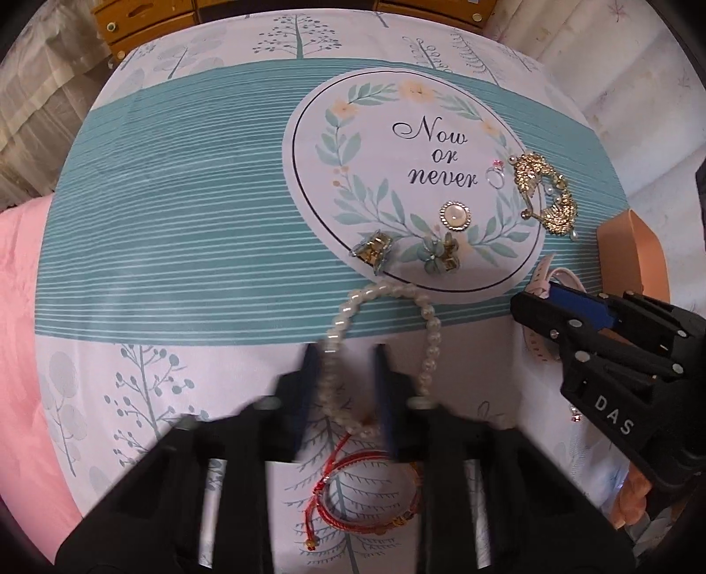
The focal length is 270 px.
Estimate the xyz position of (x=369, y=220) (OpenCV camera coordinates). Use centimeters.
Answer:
(1.3, -3.1, 14.8)

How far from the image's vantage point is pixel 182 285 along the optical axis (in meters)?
0.13

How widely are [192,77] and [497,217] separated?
279mm

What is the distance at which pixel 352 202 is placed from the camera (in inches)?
5.89

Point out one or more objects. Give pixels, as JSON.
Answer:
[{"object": "pearl bracelet", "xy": [430, 335]}, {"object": "red cord bracelet", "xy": [353, 494]}]

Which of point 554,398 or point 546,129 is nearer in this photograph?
point 554,398

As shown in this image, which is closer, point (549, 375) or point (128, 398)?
point (128, 398)

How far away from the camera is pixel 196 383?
11.8cm

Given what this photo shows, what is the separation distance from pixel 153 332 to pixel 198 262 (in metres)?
0.05

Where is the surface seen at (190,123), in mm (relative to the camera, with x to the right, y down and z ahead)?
(-114, -113, 152)

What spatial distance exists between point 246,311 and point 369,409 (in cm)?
8.0

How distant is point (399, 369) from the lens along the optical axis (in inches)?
5.19

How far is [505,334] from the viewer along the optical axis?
0.14 meters

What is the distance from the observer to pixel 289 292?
0.14 metres

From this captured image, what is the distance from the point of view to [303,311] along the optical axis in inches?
5.25

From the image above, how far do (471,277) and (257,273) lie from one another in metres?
0.12

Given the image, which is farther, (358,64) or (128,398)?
(358,64)

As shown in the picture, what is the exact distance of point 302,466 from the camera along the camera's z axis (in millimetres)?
115
